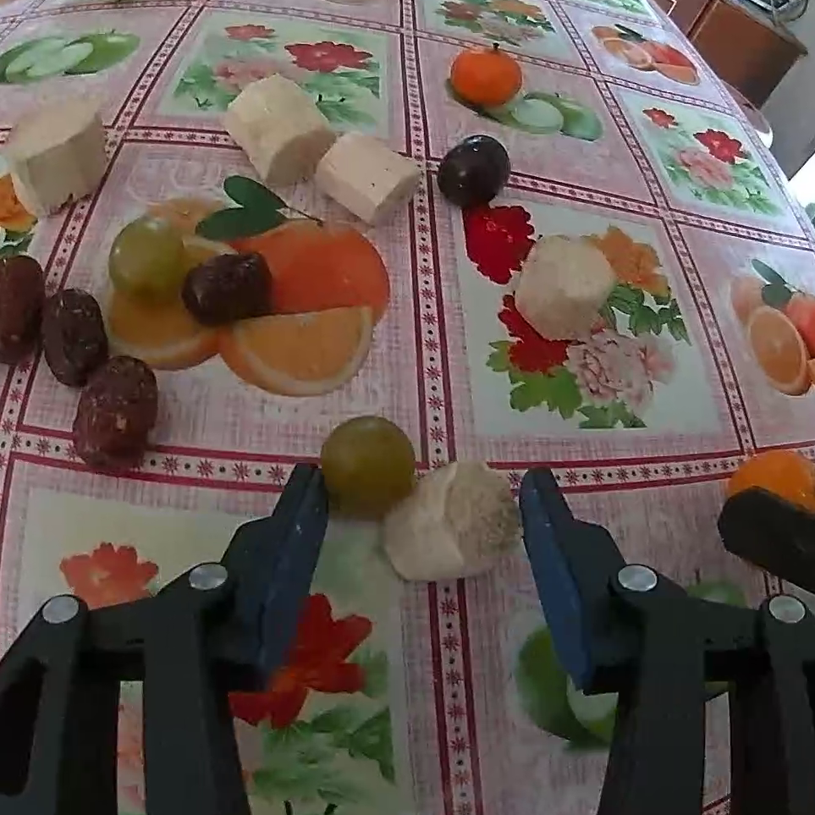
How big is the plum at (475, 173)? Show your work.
True size ≈ 2.4 cm
Opposite edges: (450, 148), (497, 195)
Size in pixels = √((497 − 450)² + (195 − 148)²) = 66 px
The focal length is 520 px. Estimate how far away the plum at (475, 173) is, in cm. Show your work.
Distance = focal length × true size / size in pixels = 520 × 2.4 / 66 = 18.9 cm
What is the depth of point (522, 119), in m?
0.23
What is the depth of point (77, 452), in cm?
10.3
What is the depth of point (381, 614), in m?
0.11
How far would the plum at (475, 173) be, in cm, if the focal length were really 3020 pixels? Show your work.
Distance = focal length × true size / size in pixels = 3020 × 2.4 / 66 = 109.8 cm
